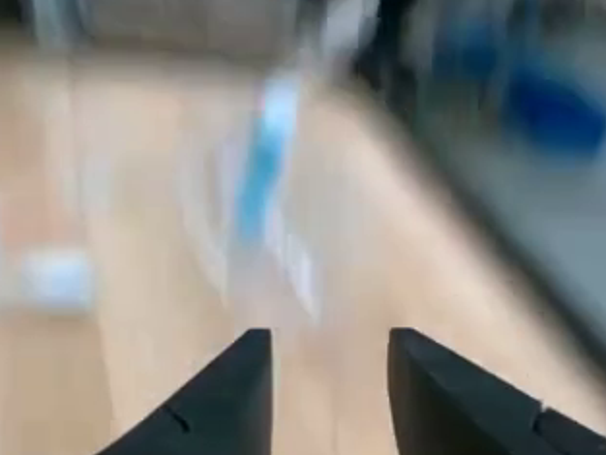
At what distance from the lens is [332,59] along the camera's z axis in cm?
67.7

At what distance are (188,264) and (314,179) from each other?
0.146 metres

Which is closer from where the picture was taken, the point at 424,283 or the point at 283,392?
the point at 283,392

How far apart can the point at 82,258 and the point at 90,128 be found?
0.140 m

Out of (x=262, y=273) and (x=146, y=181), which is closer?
(x=262, y=273)

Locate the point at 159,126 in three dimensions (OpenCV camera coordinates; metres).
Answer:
(-0.109, -0.076, 0.471)

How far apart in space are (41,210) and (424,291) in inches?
9.52

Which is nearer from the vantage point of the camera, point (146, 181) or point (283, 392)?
point (283, 392)

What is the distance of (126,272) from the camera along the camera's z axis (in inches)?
13.51

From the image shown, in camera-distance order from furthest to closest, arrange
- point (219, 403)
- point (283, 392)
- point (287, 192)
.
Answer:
point (287, 192) > point (283, 392) > point (219, 403)

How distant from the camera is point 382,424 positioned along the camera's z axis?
310mm

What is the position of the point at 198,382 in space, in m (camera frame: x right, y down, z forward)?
(-0.014, 0.020, 0.081)

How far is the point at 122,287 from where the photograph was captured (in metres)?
0.334

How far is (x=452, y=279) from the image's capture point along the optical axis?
1.381 feet

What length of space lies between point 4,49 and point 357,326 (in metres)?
0.369

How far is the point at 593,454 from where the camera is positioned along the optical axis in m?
0.064

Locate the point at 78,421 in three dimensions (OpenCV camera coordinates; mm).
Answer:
(-98, 85, 265)

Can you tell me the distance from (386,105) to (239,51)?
0.508 ft

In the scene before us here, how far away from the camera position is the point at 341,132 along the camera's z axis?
545 mm

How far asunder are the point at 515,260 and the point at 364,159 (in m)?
0.143

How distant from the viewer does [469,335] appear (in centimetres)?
38.1

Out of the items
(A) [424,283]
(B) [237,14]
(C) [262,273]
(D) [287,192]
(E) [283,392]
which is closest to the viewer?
(E) [283,392]

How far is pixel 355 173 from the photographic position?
0.497 m
